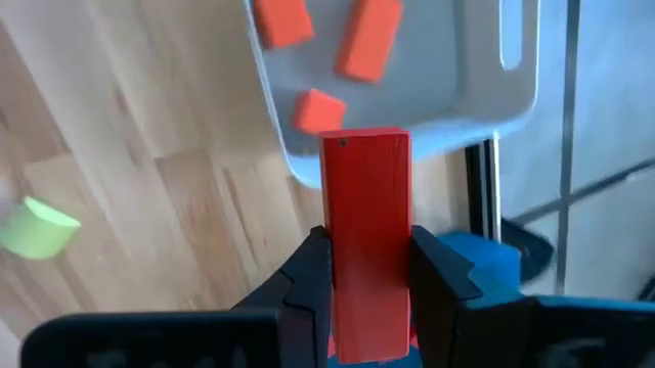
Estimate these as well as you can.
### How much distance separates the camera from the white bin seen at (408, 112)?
30.4cm

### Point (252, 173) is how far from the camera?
27.4cm

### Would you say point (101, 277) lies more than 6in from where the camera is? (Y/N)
Y

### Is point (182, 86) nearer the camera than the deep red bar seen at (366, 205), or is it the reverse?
the deep red bar seen at (366, 205)

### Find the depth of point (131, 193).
24.5cm

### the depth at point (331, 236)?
9.5cm

